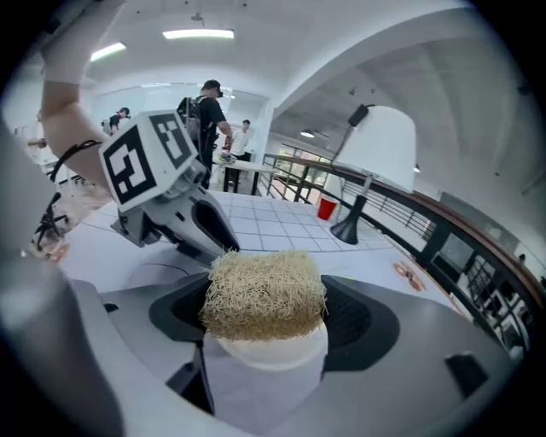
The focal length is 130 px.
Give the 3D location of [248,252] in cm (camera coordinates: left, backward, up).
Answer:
(4.0, -22.5, -6.7)

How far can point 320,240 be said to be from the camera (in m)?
0.318

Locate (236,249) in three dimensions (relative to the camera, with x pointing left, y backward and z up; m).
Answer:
(0.051, -0.186, -0.052)

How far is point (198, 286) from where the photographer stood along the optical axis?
61mm

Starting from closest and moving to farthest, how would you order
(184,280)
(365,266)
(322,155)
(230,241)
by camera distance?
(184,280) < (230,241) < (365,266) < (322,155)

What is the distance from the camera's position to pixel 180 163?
108mm

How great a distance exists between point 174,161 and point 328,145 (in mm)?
5800

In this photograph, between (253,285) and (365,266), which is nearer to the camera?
(253,285)

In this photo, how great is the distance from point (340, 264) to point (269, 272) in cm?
23.4

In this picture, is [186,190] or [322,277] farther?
[186,190]

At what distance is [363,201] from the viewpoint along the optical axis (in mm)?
313

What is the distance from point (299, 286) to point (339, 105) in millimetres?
4693

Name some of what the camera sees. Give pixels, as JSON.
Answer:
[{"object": "plate", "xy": [275, 352]}]

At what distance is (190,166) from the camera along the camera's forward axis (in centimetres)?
12.4

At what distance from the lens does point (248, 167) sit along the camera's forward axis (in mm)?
1356

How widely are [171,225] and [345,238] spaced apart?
1.281 ft

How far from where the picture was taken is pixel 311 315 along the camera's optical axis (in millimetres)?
63

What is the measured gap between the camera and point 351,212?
1.118ft
